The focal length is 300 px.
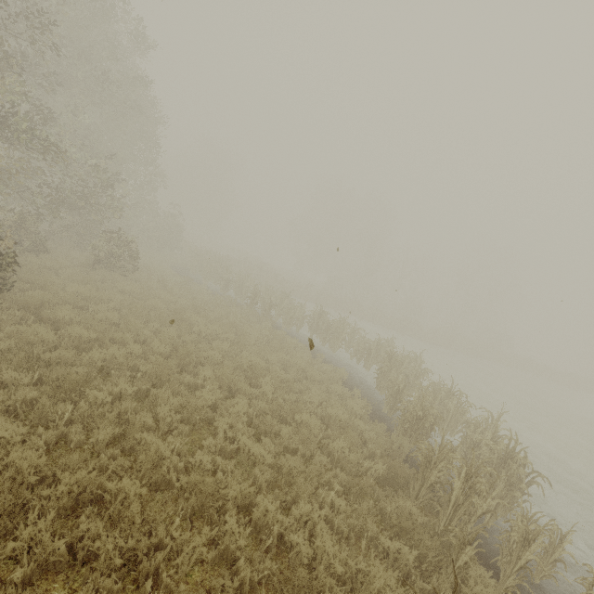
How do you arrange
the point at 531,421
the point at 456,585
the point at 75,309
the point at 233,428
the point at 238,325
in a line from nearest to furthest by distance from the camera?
the point at 456,585, the point at 233,428, the point at 75,309, the point at 238,325, the point at 531,421

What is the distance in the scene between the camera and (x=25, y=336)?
6723 millimetres

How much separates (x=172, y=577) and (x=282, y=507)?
1.76 meters

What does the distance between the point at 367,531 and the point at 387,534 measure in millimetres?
349

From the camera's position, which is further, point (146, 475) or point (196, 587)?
point (146, 475)

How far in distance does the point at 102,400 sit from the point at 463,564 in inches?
283

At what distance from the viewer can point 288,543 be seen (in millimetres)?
4520

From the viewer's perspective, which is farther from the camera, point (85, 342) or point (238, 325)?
point (238, 325)

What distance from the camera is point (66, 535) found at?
3.66m

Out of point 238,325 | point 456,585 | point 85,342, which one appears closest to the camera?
point 456,585

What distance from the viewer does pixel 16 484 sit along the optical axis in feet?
13.1

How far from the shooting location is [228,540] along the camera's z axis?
4.14m

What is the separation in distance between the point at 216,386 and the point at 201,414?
103 cm

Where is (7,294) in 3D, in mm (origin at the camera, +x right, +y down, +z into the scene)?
(-8259, -66, 8484)

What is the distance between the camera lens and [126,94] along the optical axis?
16.9 m

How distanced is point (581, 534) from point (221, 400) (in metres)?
10.4

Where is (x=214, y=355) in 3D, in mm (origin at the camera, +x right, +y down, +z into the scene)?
(-2558, 1836, 9250)

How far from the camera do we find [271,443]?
6410 mm

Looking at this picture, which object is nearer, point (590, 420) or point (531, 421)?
point (531, 421)
